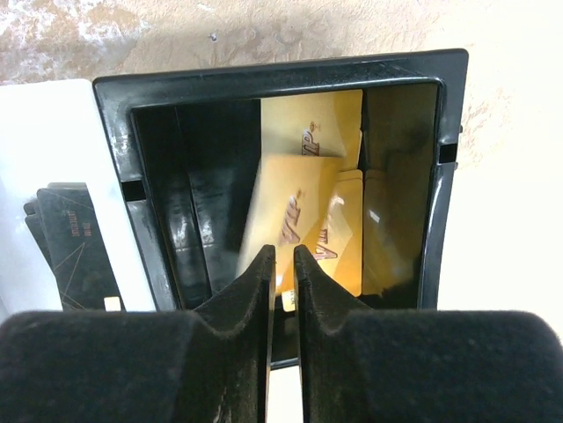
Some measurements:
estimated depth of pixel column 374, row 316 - 1.3 inches
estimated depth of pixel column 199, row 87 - 4.1 inches
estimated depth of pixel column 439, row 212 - 5.4 inches
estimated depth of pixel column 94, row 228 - 7.4 inches
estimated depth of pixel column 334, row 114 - 7.1 inches
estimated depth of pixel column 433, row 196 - 5.2 inches
